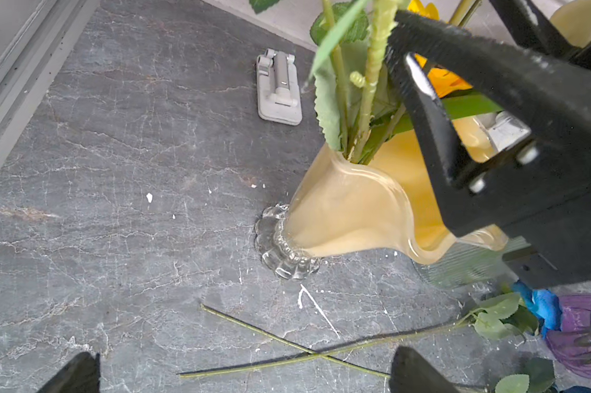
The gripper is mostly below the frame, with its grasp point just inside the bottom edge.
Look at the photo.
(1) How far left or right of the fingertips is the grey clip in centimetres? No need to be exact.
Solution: right: 5
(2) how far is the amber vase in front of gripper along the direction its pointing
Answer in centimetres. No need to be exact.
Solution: 15
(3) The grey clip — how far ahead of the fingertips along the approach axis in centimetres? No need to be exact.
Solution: 44
